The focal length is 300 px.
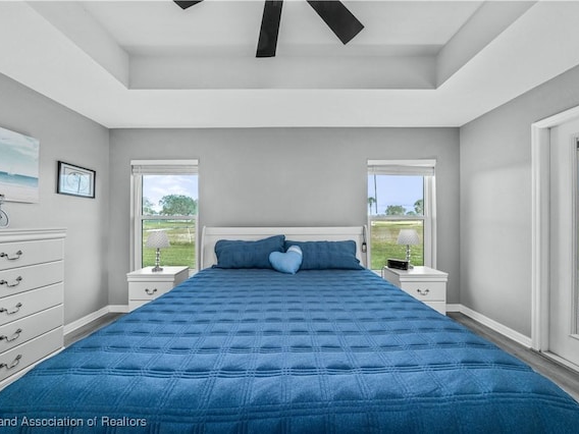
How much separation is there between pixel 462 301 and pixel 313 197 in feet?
7.47

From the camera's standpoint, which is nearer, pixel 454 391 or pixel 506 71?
pixel 454 391

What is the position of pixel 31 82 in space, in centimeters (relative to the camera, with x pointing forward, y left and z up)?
(247, 218, 114)

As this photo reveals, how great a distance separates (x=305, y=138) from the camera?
12.2 ft

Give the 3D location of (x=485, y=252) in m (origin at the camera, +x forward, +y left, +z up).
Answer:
(3.32, -2.19, -0.39)

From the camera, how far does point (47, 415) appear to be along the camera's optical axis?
86 cm

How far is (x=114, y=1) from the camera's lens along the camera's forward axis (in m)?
2.03

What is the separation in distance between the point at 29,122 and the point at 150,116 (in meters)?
1.06

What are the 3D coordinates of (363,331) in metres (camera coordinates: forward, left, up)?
(1.36, -0.34, -0.53)

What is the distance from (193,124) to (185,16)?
1491 millimetres

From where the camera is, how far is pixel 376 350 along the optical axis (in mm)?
1157

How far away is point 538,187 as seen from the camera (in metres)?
2.60

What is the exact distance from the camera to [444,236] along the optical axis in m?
3.78

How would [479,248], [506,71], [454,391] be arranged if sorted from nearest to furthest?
[454,391]
[506,71]
[479,248]

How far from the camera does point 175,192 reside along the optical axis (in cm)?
382

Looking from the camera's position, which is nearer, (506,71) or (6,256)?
(6,256)

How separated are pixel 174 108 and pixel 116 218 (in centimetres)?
167

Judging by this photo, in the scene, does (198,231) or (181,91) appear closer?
(181,91)

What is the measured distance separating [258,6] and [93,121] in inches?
98.3

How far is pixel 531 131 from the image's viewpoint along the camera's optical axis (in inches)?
105

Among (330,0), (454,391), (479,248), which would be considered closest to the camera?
(454,391)

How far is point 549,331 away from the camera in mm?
2569

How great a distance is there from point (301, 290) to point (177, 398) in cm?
132
